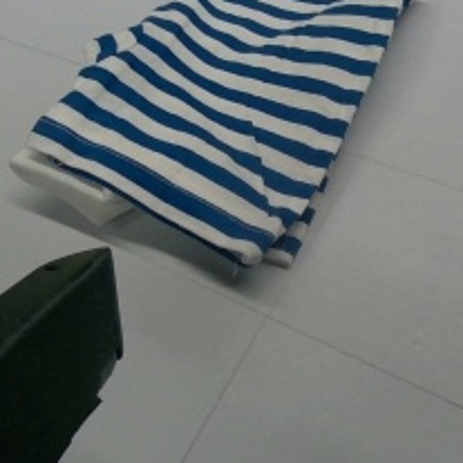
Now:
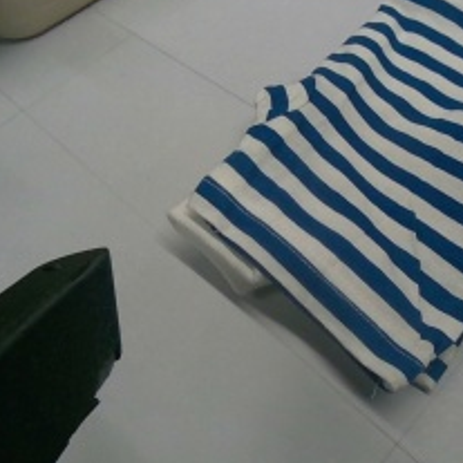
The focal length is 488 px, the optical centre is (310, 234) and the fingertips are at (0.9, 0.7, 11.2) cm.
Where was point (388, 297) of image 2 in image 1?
[235, 189]
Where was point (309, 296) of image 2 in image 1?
[160, 202]
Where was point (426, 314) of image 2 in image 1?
[271, 198]
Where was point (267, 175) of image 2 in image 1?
[104, 108]
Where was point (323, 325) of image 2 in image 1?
[177, 224]
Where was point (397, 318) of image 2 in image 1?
[245, 204]
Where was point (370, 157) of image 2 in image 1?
[203, 84]
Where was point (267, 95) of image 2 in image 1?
[95, 43]
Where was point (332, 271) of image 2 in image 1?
[179, 177]
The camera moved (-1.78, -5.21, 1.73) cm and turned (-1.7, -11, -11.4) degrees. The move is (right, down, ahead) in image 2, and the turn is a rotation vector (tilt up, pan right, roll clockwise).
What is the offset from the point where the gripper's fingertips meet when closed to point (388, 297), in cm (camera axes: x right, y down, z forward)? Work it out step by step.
Same point in image 1: (235, 189)
Lens distortion: small
Corrected for the turn = (235, 189) rotated by (1.7, 11, 11.4) degrees = (340, 170)
Parallax in y = 170 - 297 = -127 px
Pixels from centre = 170 - 234 = -64 px
Depth = (focal length · move down - pixels from centre · move ahead) / parallax = (488 · (-5.21) - (-64) · 1.73) / (-127) = (-2542.48 - (-110.72)) / (-127) = -2431.76 / (-127) = 19.1 cm
Right of the camera = (x - centre x) · depth / focal length = (388 - 310) · 19.1 / 488 = 3.1 cm
Down from the camera = (y - centre y) · depth / focal length = (297 - 234) · 19.1 / 488 = 2.5 cm
Offset = (right, down, depth) - fingertips = (3.1, 2.5, 19.1) - (0.9, 0.7, 11.2) = (2.2, 1.8, 7.9) cm
Is that point where the fingertips would close? no
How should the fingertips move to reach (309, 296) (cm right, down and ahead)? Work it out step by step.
Same point in image 1: (160, 202)
Lens distortion: small
Corrected for the turn = (160, 202) rotated by (1.7, 11, 11.4) degrees = (267, 170)
Parallax in y = 170 - 296 = -126 px
Pixels from centre = 170 - 234 = -64 px
Depth = (focal length · move down - pixels from centre · move ahead) / parallax = (488 · (-5.21) - (-64) · 1.73) / (-126) = (-2542.48 - (-110.72)) / (-126) = -2431.76 / (-126) = 19.3 cm
Right of the camera = (x - centre x) · depth / focal length = (309 - 310) · 19.3 / 488 = 0.0 cm
Down from the camera = (y - centre y) · depth / focal length = (296 - 234) · 19.3 / 488 = 2.5 cm
Offset = (right, down, depth) - fingertips = (0.0, 2.5, 19.3) - (0.9, 0.7, 11.2) = (-0.9, 1.8, 8.1) cm
Is that point where the fingertips would close? no
